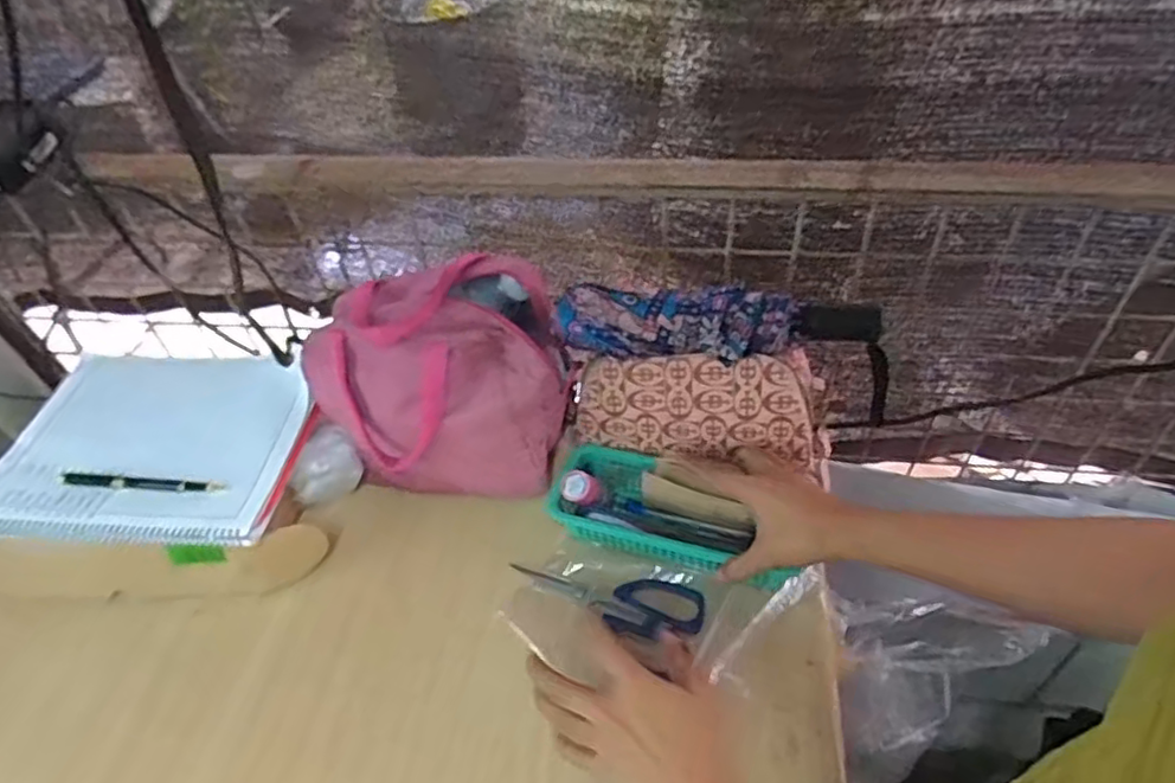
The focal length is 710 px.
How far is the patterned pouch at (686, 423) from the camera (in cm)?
67.0
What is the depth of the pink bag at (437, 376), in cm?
67.6
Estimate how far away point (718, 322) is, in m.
0.584
